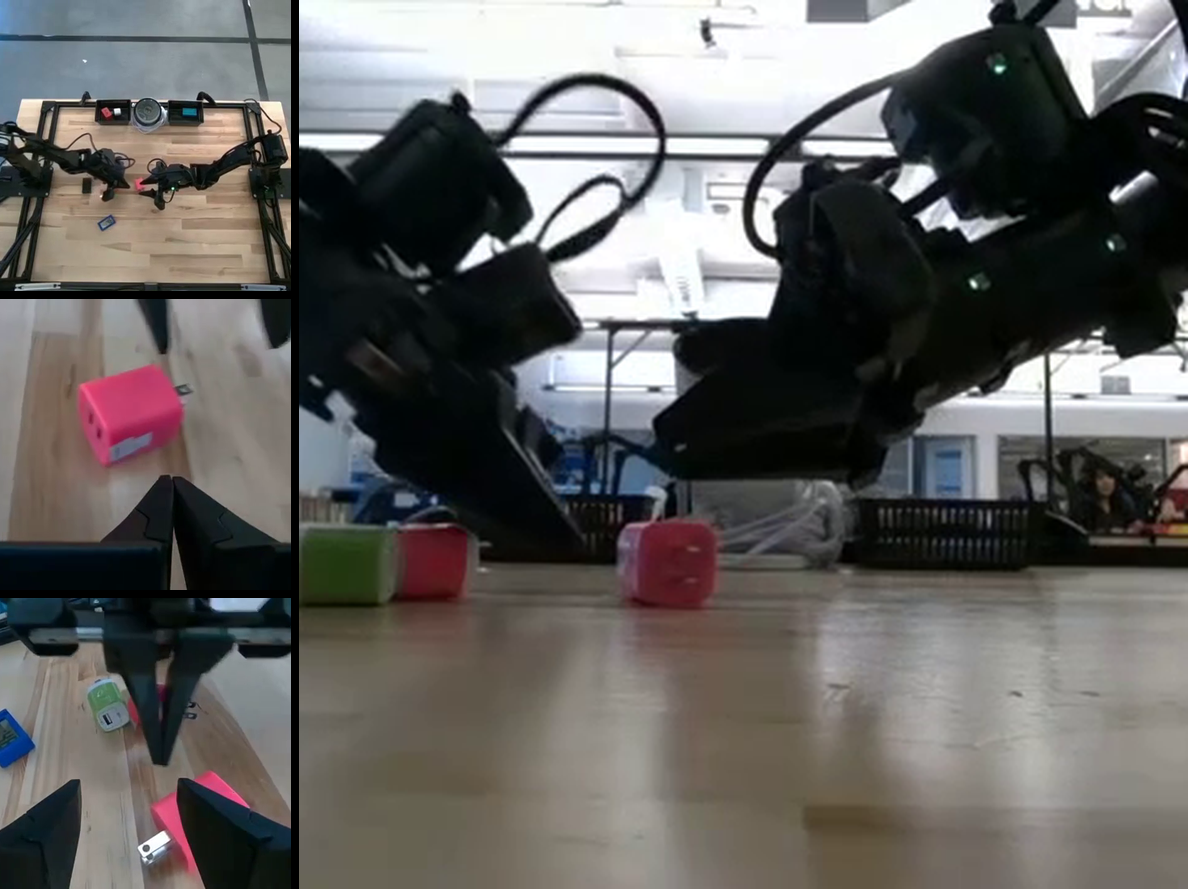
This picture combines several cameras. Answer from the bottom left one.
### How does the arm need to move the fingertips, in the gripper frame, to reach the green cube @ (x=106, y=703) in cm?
1.3 cm left, then 1.2 cm up, then 11.0 cm forward

